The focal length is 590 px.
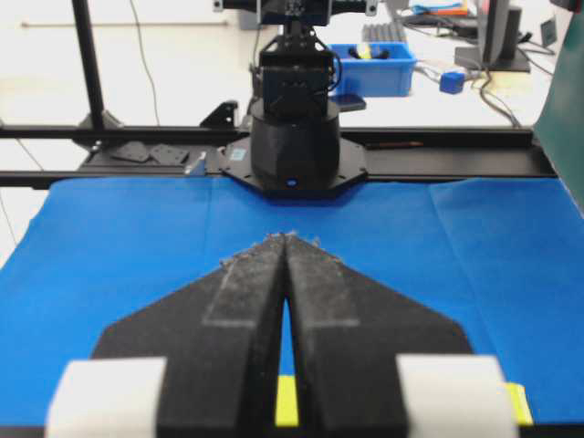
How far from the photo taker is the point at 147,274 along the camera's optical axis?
2.062 ft

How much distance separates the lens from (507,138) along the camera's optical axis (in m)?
0.923

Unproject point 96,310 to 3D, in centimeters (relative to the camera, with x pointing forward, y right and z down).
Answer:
(9.3, -3.0, 1.3)

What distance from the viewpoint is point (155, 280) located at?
62.0cm

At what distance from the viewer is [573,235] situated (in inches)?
27.82

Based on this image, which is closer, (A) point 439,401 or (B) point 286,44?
(A) point 439,401

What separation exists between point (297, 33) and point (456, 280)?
13.73 inches

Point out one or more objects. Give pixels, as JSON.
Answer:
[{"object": "blue bin", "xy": [379, 64]}]

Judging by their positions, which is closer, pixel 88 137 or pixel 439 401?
pixel 439 401

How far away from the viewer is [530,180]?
825 millimetres

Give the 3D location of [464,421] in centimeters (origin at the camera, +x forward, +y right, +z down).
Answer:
(7.8, 2.3, 2.6)

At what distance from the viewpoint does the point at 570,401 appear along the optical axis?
1.603 ft

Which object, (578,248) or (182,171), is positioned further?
(182,171)

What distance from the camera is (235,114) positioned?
0.967 metres

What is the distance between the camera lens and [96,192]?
779mm

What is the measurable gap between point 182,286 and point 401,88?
2247mm

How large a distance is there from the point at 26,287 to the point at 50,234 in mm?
102

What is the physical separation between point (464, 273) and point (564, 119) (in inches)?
11.01
